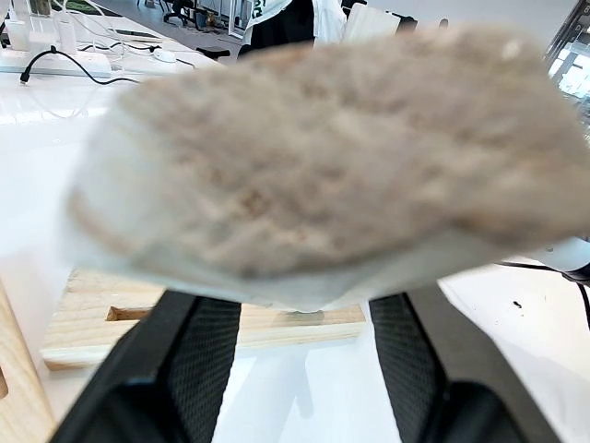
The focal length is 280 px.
Input: For the spot at (32, 242) and the spot at (2, 299), which is farther from the camera?
Output: spot at (32, 242)
Input: Work out how far the spot at (267, 430) is from the spot at (2, 299). I need it in millimeters.
Output: 210
Input: Does the spot at (267, 430) lie beyond 100 mm of the camera?
Output: yep
Input: Of the spot at (431, 237) and the spot at (5, 292), which has the smaller depth?
Output: spot at (431, 237)
